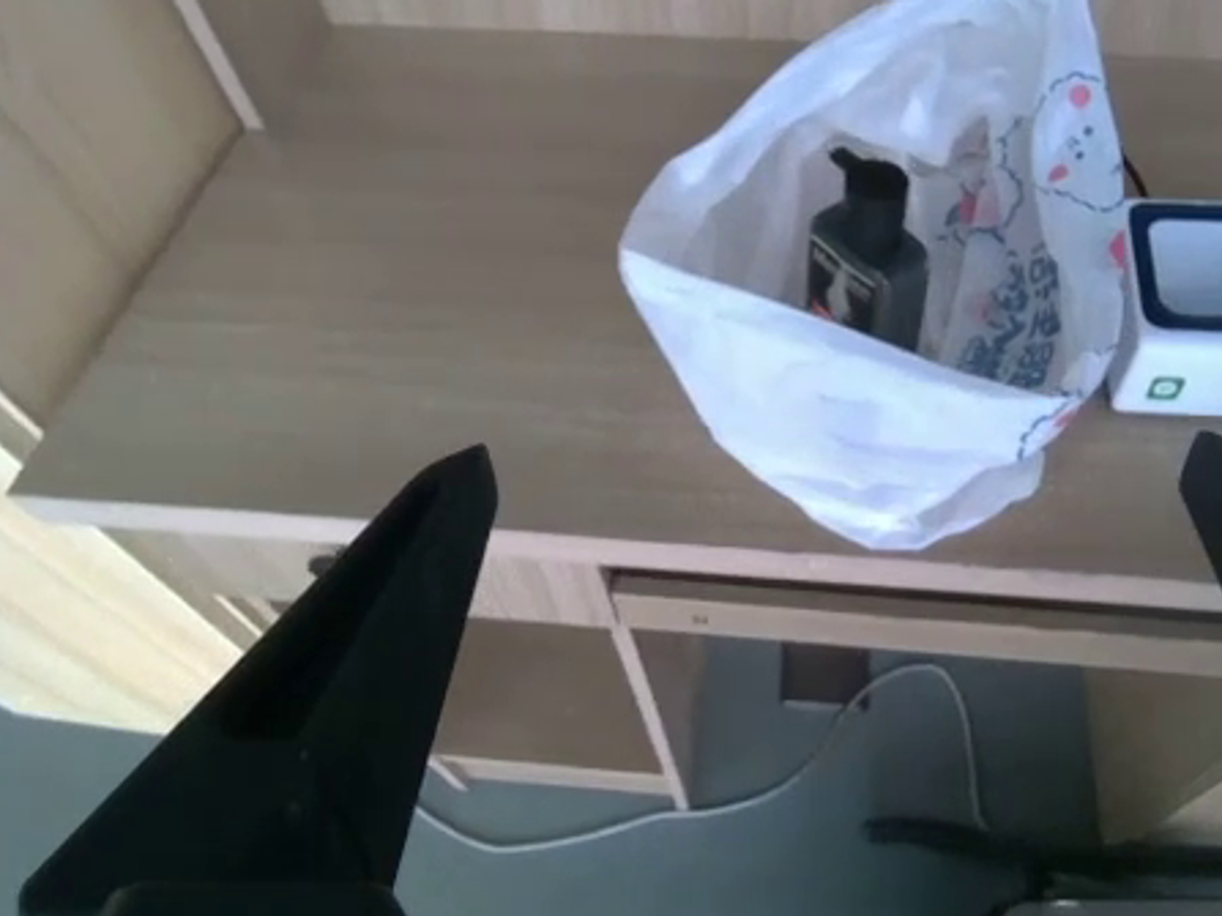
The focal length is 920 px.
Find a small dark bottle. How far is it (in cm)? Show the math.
Location: (865, 255)
Endpoints: (810, 239), (924, 255)
Size in pixels = √((924 - 810)² + (255 - 239)²) = 115 px
True size ≈ 5.9 cm
Depth = focal length · true size / size in pixels = 920 · 5.9 / 115 = 47.2 cm
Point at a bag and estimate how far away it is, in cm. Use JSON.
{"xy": [895, 436], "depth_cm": 42.7}
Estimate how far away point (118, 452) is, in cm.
51.3
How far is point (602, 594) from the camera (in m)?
0.572
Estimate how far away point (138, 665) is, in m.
0.880
